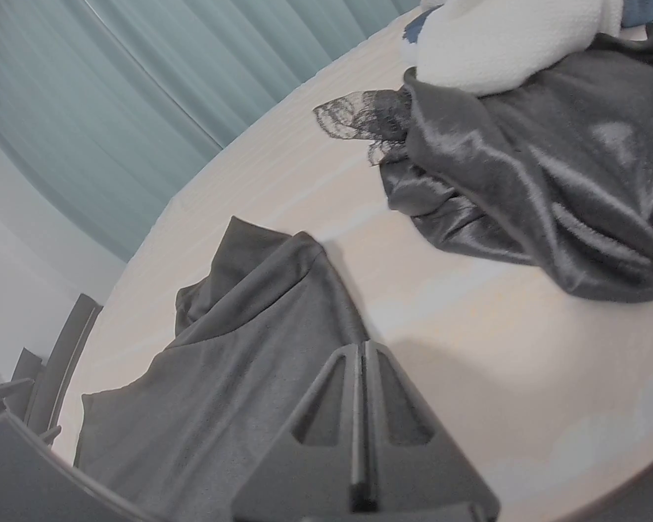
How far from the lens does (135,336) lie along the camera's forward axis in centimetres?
35.9

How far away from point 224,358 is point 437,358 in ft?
0.43

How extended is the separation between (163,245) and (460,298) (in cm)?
67.5

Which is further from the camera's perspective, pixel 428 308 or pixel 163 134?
pixel 163 134

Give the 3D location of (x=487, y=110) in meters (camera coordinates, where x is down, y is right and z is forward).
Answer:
(-0.058, 0.063, 0.078)

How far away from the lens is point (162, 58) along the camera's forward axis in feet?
3.10

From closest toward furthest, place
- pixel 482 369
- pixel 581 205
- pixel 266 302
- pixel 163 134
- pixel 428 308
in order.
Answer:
1. pixel 581 205
2. pixel 482 369
3. pixel 428 308
4. pixel 266 302
5. pixel 163 134

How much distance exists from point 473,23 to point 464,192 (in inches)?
3.51

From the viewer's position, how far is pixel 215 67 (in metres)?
1.01

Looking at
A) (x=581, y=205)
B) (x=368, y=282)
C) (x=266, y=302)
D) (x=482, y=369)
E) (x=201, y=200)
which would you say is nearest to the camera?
(x=581, y=205)

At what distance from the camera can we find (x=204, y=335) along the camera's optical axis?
0.18 metres

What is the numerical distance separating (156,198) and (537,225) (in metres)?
2.03

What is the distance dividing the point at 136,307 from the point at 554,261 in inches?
23.70

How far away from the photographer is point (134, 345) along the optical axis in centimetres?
34.0

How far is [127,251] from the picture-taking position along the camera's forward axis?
200.3 cm

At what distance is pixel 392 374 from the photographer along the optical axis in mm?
77

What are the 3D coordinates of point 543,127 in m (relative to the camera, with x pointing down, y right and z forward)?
(-0.047, 0.081, 0.066)

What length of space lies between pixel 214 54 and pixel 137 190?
108.8 cm

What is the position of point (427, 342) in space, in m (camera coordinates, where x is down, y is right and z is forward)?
(0.034, 0.040, 0.100)

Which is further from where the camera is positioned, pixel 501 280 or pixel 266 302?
pixel 266 302

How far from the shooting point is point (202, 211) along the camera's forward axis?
0.50 metres

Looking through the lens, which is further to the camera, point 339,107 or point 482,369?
point 339,107

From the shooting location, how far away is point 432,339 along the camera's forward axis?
0.10m
